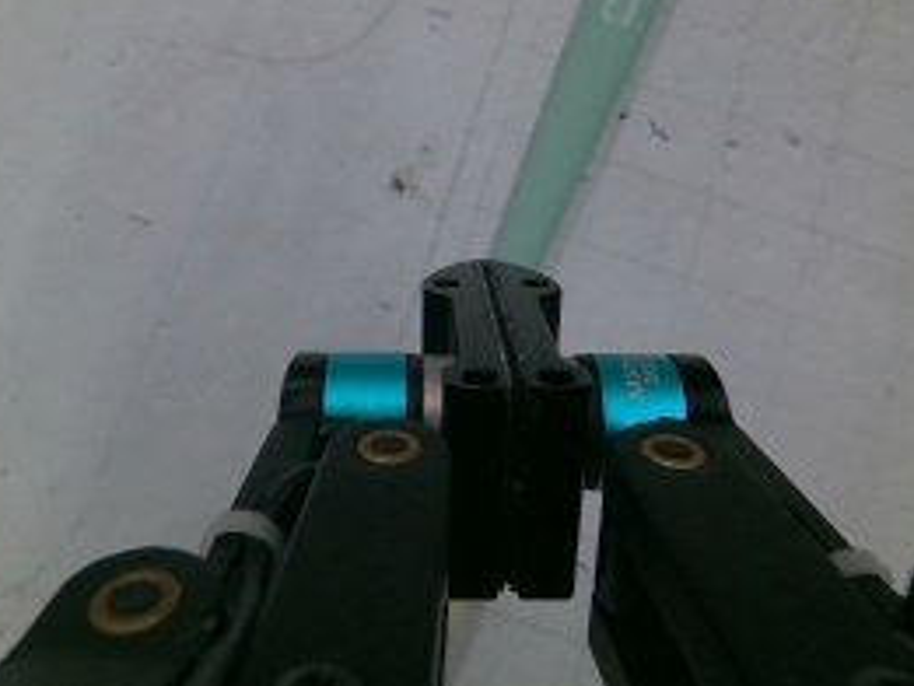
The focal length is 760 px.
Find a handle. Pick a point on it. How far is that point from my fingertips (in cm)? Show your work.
Where the fingertips would meet: at (474, 340), depth ≈ 11.4 cm
Handle: at (597, 82), depth ≈ 16.4 cm
Forward = object depth - fingertip depth = 16.4 - 11.4 = 5.0 cm
Right of the fingertips ≈ 3.1 cm
Down from the fingertips ≈ -5.2 cm
Straight-line distance = √(forward² + right² + down²) = √(5.0² + 3.1² + (-5.2)²) = 7.9 cm
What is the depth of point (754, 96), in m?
0.17
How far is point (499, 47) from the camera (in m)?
0.17
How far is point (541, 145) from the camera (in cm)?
16.4
